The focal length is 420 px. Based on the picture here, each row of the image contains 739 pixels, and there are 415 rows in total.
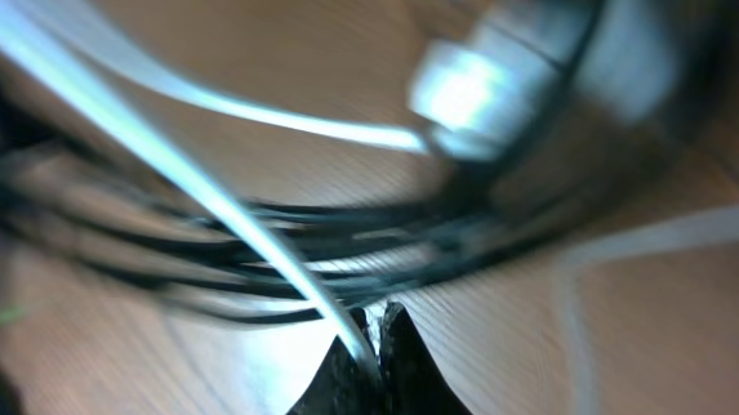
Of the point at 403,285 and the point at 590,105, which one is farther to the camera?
the point at 403,285

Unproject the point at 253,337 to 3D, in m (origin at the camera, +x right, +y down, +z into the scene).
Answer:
(-0.072, 0.080, 0.260)

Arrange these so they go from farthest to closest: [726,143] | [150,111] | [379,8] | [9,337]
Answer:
[9,337]
[150,111]
[379,8]
[726,143]

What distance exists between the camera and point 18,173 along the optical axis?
324 millimetres

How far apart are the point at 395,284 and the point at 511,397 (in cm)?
8.2

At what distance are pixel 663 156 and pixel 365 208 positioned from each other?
14.9 centimetres

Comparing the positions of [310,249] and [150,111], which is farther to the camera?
[150,111]

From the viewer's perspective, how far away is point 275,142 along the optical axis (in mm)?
256

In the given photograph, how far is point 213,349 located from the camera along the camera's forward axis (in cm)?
26.8

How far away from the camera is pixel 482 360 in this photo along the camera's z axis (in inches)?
8.64

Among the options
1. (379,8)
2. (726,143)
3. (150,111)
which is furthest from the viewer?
(150,111)

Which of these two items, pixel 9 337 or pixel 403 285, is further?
pixel 9 337

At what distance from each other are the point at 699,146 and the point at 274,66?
22.9 cm

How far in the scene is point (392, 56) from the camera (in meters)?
0.234

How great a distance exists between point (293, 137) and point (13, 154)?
0.813 feet

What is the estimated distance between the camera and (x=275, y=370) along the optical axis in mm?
255

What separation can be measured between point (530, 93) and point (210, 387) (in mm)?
259

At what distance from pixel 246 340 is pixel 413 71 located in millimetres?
190

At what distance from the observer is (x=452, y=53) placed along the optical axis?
225 mm

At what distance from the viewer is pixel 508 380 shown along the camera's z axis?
21.6 cm

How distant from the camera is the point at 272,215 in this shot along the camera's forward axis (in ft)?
0.843

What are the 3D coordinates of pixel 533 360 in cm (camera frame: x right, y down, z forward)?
(8.2, 7.7, 21.2)

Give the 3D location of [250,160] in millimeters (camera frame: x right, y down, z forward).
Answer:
(-74, -30, 261)
